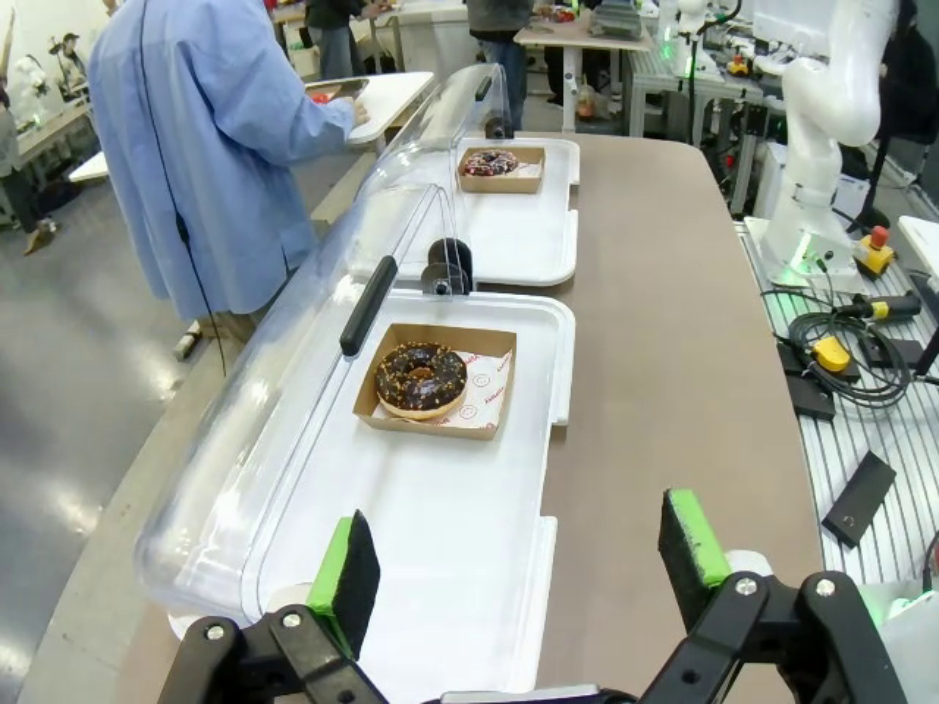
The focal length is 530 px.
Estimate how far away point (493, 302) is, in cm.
63.0
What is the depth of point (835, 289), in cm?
85.8
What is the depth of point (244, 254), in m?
0.77
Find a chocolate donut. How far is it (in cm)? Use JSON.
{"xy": [421, 374], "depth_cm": 54.6}
